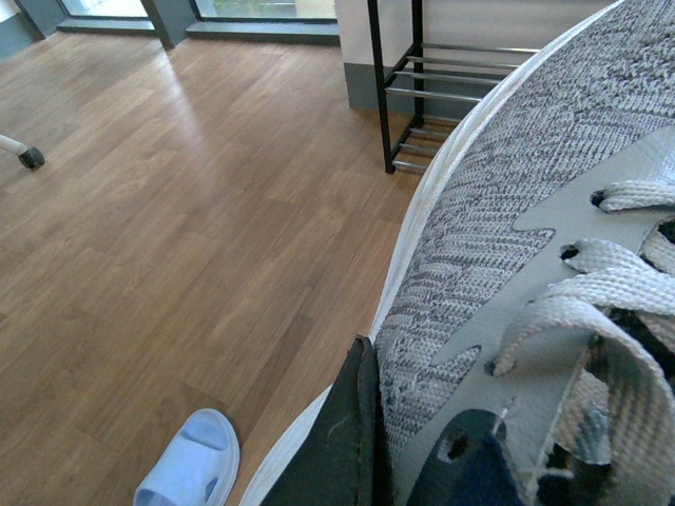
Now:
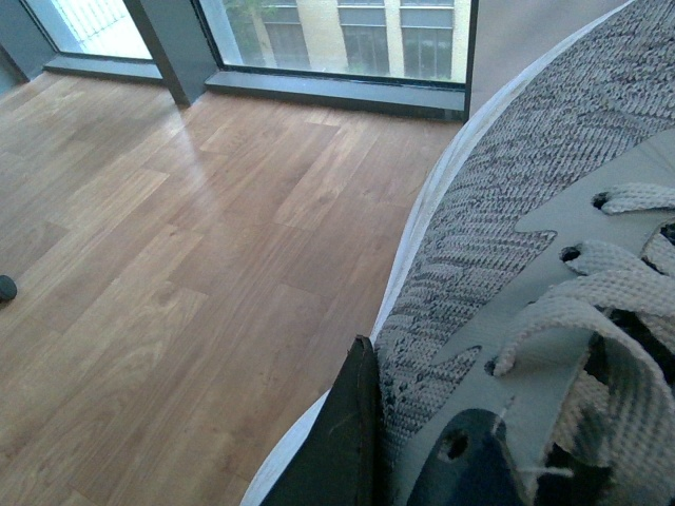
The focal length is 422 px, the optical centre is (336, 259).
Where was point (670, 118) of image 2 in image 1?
moved
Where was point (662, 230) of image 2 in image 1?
on the gripper
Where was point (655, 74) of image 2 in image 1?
moved
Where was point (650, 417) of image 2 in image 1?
on the gripper
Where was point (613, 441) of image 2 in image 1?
on the gripper
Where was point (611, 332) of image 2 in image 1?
on the gripper
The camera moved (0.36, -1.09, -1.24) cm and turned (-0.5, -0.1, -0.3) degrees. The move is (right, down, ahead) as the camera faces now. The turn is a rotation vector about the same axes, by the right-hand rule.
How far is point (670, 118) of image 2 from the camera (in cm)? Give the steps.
In image 1: it moved, so can't triangulate
Depth: about 8.7 cm
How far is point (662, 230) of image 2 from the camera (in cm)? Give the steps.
In image 1: it moves with the camera, so can't triangulate
Depth: about 7.2 cm
